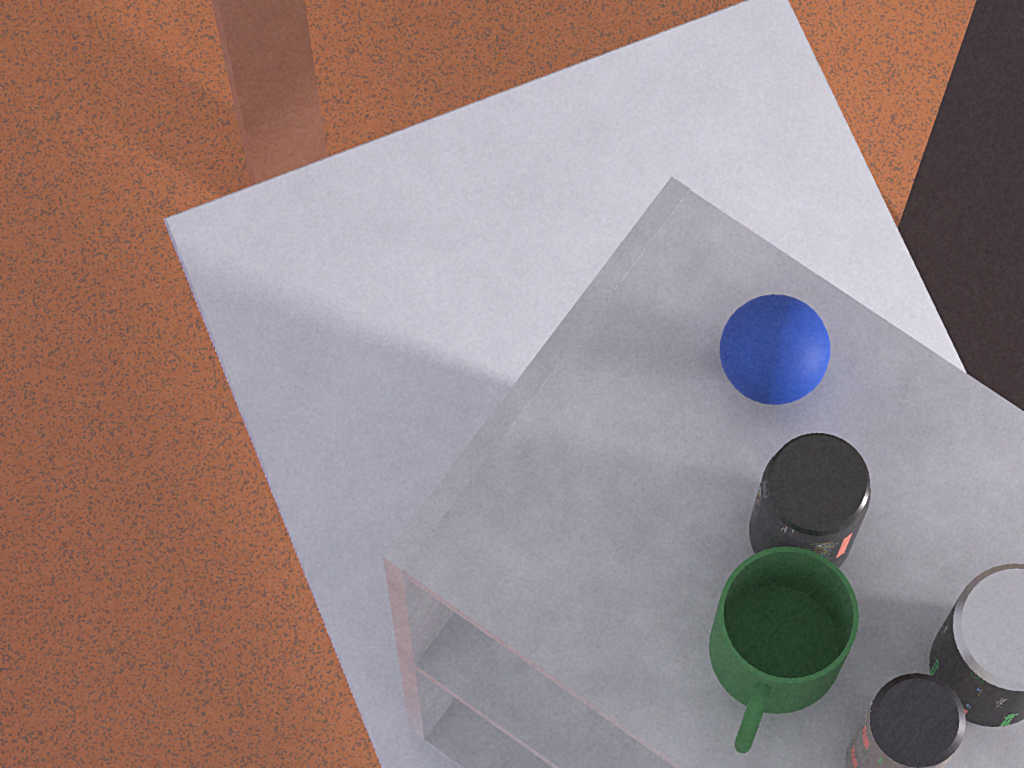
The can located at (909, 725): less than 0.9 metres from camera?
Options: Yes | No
No
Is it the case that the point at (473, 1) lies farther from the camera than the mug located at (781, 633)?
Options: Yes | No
Yes
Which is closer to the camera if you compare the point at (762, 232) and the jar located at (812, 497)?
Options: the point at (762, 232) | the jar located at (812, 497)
the jar located at (812, 497)
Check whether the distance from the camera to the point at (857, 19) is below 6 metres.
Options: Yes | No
Yes
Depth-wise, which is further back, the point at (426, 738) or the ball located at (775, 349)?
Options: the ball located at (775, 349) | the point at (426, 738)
the point at (426, 738)
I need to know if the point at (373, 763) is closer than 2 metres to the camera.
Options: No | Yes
No
